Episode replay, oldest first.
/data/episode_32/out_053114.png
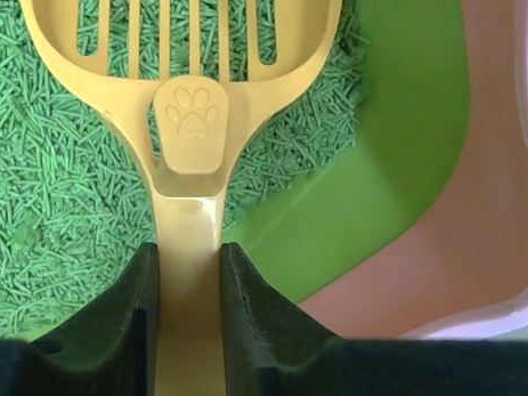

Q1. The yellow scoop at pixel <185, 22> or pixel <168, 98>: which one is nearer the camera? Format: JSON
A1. {"result": "pixel <168, 98>"}

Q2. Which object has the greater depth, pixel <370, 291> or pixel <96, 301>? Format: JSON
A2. {"result": "pixel <370, 291>"}

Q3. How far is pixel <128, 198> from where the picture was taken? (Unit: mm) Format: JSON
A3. {"result_mm": 231}

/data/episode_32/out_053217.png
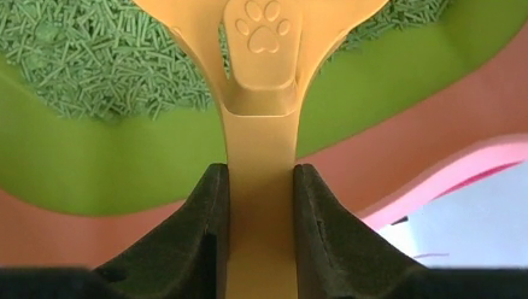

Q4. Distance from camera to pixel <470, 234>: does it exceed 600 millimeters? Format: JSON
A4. {"result": false}

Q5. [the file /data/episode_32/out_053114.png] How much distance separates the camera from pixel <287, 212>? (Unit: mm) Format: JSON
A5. {"result_mm": 252}

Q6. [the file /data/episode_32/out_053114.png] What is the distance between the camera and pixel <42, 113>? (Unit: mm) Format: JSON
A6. {"result_mm": 204}

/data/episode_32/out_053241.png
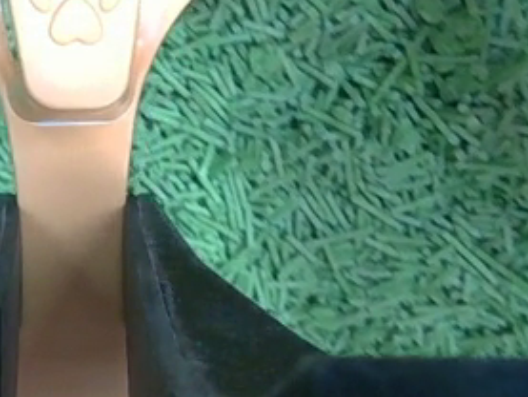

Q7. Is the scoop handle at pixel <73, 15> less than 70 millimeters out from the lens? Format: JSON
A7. {"result": false}

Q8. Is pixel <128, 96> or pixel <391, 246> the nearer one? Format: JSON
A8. {"result": "pixel <128, 96>"}

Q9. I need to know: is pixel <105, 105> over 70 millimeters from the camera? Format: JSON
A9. {"result": true}

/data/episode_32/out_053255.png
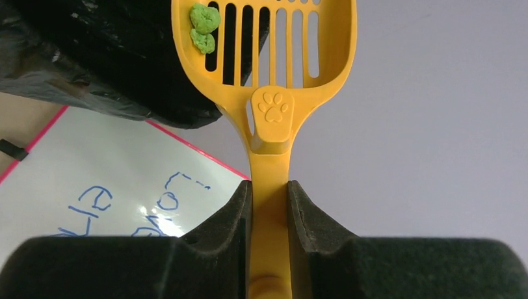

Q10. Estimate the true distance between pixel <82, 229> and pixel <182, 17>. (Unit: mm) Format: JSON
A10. {"result_mm": 330}

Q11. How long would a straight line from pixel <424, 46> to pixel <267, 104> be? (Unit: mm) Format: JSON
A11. {"result_mm": 410}

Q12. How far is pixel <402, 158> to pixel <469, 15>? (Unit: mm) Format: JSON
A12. {"result_mm": 239}

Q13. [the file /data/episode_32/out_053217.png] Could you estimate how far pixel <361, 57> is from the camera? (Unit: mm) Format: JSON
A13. {"result_mm": 277}

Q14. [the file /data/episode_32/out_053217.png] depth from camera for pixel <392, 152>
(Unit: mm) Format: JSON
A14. {"result_mm": 215}

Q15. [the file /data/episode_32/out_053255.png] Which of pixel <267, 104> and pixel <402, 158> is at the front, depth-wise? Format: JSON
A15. {"result": "pixel <267, 104>"}

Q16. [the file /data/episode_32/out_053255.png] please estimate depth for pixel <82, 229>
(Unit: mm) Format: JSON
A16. {"result_mm": 363}

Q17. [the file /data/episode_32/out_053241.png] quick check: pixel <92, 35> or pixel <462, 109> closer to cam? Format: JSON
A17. {"result": "pixel <92, 35>"}

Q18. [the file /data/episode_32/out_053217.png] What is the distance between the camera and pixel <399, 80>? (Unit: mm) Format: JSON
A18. {"result_mm": 257}

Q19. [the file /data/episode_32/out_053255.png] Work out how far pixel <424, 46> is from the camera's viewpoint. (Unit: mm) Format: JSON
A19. {"result_mm": 427}

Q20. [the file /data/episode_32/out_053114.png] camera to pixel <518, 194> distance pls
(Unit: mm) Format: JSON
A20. {"result_mm": 145}

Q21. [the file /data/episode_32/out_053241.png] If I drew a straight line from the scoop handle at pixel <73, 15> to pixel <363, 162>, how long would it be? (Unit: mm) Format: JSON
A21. {"result_mm": 89}

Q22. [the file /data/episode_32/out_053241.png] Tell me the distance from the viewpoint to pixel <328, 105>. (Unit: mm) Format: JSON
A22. {"result_mm": 188}

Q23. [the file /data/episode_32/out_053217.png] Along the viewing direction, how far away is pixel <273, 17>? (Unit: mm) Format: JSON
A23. {"result_mm": 125}

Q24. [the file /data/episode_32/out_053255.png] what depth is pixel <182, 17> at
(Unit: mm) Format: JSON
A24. {"result_mm": 154}

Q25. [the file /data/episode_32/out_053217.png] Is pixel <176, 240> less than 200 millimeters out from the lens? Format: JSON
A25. {"result": true}

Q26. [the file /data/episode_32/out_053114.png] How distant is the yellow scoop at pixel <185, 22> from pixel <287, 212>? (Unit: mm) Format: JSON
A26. {"result_mm": 110}

